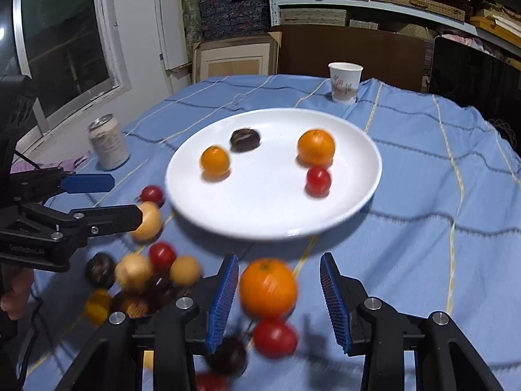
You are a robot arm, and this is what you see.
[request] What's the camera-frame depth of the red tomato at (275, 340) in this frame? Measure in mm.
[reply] 136 mm
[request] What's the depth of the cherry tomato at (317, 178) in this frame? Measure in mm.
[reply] 240 mm
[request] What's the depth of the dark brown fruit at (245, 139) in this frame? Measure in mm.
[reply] 314 mm
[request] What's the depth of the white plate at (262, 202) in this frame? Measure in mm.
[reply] 254 mm
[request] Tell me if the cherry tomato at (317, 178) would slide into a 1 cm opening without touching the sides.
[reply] Nope
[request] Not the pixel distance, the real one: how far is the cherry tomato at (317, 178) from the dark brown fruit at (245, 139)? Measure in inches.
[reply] 5.1 in
